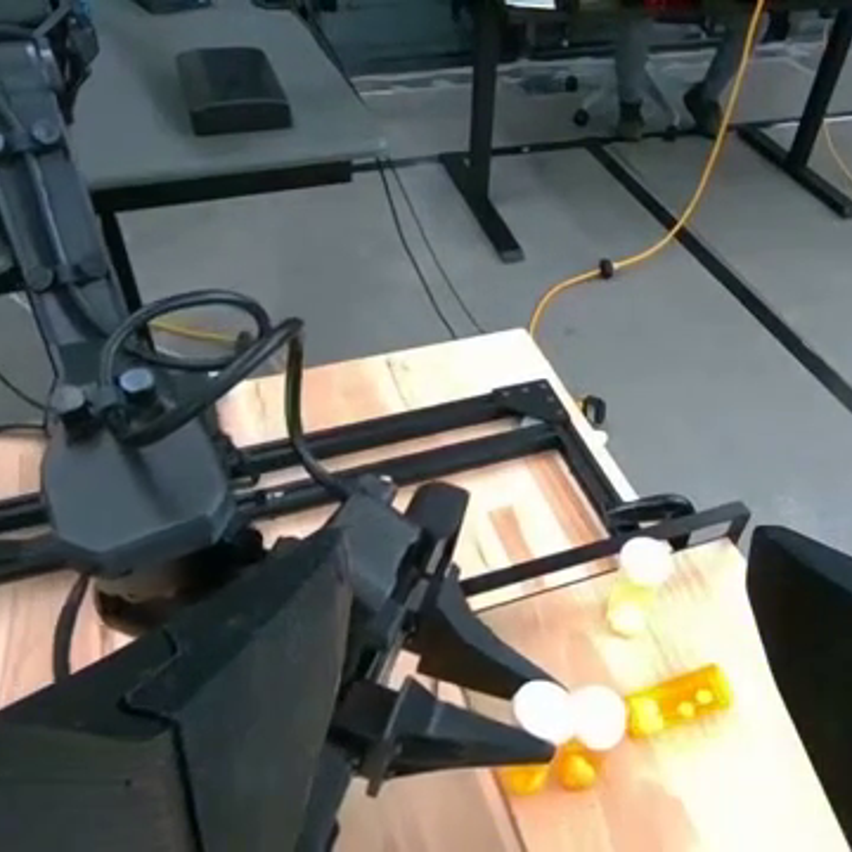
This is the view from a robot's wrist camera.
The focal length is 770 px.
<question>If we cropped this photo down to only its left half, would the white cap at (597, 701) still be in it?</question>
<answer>no</answer>
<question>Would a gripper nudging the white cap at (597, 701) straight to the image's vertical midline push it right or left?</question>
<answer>left</answer>
